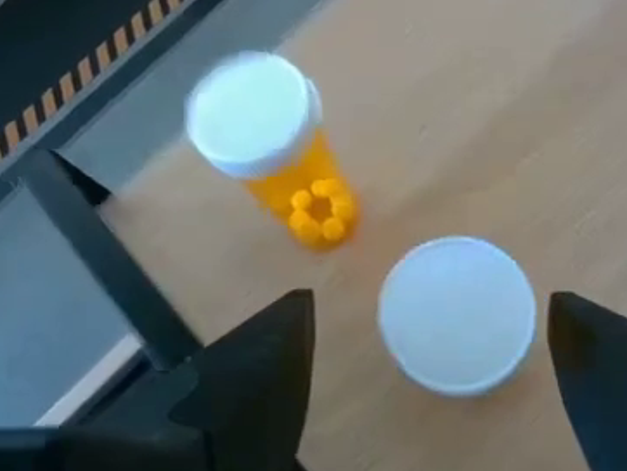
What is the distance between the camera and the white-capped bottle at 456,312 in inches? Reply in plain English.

The depth is 3.5 inches.

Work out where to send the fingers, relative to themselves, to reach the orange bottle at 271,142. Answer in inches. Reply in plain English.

The fingertips need to go 1.2 inches left, 1.2 inches up and 0.4 inches forward.

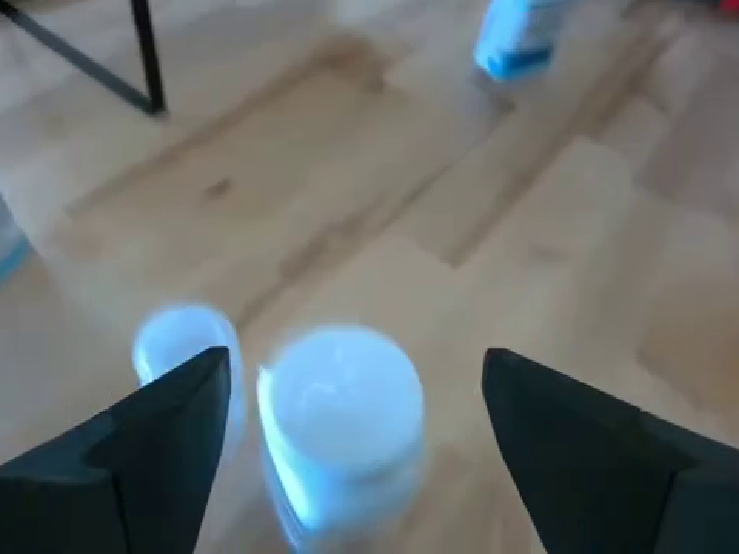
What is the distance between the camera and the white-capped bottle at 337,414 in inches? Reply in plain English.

The depth is 4.8 inches.

